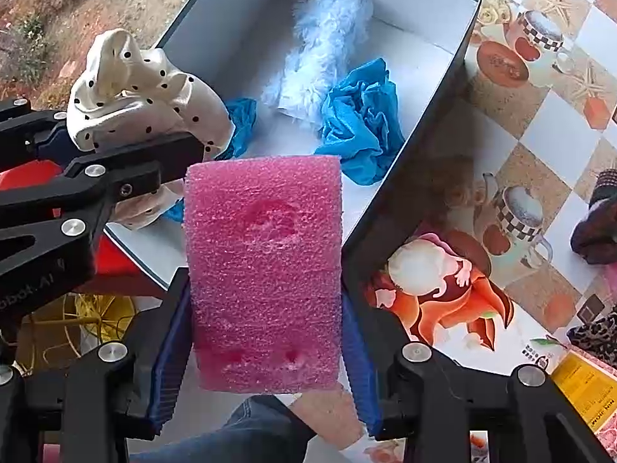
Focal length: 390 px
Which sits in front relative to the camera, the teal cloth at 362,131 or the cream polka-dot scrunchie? the cream polka-dot scrunchie
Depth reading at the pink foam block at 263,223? 104 millimetres
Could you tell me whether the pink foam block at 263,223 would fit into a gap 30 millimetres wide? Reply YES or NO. NO
